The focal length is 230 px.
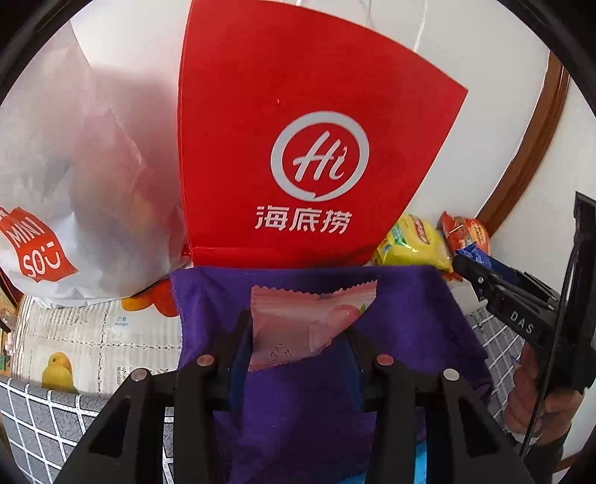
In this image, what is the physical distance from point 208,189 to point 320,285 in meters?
0.15

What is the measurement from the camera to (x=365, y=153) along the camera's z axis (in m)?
0.17

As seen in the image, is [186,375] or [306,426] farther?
[306,426]

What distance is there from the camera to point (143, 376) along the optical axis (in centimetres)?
6.0

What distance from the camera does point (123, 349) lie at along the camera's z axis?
17.0 centimetres

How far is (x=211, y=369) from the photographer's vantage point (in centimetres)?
7.0

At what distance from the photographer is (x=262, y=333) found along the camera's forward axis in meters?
0.10

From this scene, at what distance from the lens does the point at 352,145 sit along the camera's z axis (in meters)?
0.17

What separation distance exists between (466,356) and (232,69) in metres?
0.39

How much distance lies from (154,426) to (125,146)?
0.21 metres

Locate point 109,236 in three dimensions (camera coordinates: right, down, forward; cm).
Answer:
(-15.0, -1.8, 14.2)

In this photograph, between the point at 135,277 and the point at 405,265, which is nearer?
the point at 135,277

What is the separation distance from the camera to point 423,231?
36.0cm

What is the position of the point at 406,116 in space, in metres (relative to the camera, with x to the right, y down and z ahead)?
(0.093, -0.118, 0.146)

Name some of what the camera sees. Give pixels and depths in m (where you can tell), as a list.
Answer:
- pink snack packet [306, 320]: 0.101 m
- translucent white bag [75, 168]
- purple cloth [410, 317]: 0.274 m

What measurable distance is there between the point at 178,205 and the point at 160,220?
40mm

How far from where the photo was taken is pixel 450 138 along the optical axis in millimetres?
296

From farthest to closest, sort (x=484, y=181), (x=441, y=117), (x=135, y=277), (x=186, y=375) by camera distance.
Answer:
(x=484, y=181) > (x=135, y=277) > (x=441, y=117) > (x=186, y=375)
